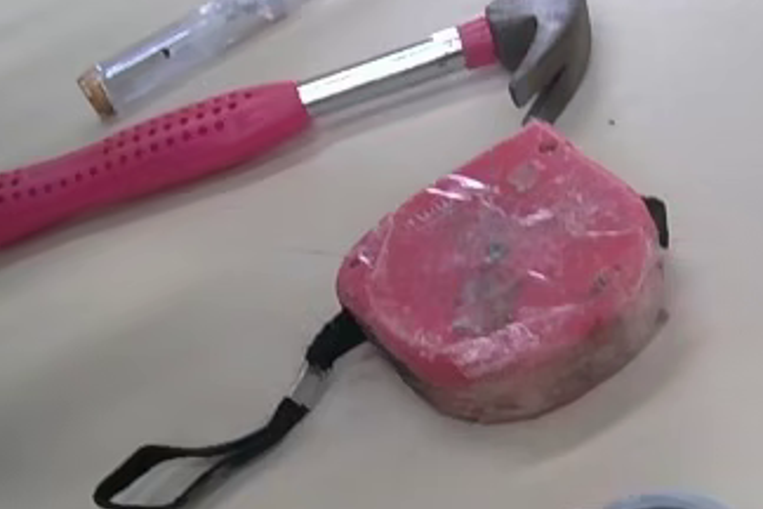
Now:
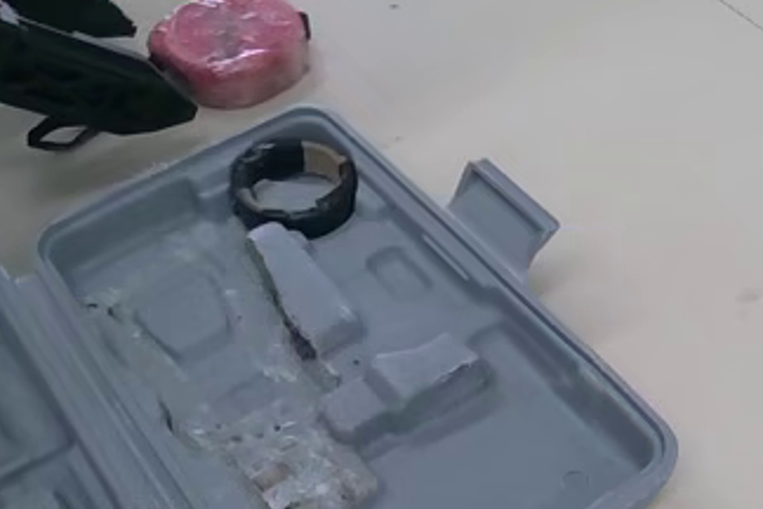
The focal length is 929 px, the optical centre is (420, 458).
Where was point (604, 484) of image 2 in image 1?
out of view
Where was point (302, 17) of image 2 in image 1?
[653, 210]
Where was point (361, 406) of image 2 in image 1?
out of view
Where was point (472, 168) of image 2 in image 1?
out of view
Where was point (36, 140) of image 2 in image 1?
[125, 481]
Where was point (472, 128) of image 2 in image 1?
out of view
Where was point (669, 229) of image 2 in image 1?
out of view
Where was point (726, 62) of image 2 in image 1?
out of view
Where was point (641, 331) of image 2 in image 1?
out of view
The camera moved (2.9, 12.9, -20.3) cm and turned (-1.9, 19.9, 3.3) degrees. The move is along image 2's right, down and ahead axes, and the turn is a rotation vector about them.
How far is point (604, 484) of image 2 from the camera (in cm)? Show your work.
Same point in image 1: out of view, so can't triangulate
Estimated depth ≈ 25.8 cm
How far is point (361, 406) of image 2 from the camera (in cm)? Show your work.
Same point in image 1: out of view, so can't triangulate
Estimated depth ≈ 27.2 cm
